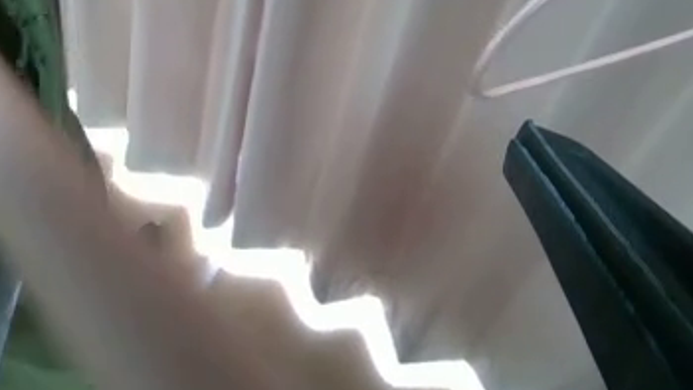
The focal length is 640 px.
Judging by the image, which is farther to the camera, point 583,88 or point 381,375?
point 381,375

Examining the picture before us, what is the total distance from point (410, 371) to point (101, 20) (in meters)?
0.755

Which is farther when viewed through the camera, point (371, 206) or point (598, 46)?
point (371, 206)

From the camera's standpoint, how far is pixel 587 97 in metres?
0.739

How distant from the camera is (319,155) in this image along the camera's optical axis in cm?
96.8

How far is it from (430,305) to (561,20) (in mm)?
536

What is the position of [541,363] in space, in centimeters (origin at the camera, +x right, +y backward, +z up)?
(29.1, -105.4, -25.6)

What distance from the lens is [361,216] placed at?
3.357 feet

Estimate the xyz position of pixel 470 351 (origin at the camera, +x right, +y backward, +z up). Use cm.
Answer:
(19.7, -111.6, -25.6)

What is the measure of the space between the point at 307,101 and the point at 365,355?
44.5 centimetres

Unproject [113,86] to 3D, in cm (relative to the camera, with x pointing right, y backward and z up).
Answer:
(-41.1, -108.5, 19.3)

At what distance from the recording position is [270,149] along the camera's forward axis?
3.290 ft

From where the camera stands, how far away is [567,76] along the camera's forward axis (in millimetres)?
734

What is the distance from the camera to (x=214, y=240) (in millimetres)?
1149

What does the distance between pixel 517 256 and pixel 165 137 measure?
0.594 m

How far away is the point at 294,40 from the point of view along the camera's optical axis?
82.7 centimetres

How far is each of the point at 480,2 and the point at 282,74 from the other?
0.937 ft

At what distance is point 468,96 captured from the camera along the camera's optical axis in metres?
0.803

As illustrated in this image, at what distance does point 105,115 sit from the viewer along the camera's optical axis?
3.787ft

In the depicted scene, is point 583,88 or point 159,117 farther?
point 159,117

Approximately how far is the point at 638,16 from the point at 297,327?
68.0 centimetres
